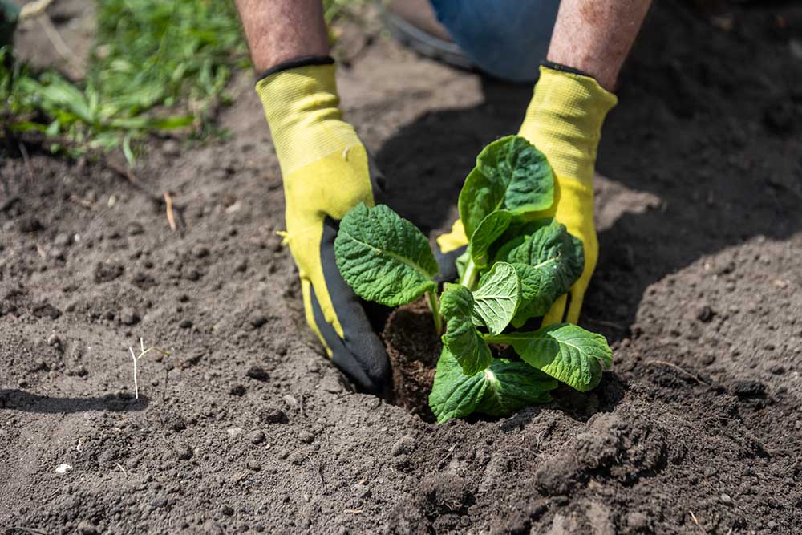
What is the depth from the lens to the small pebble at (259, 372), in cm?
151.1
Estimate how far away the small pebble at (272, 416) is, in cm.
147.6
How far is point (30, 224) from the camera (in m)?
1.634
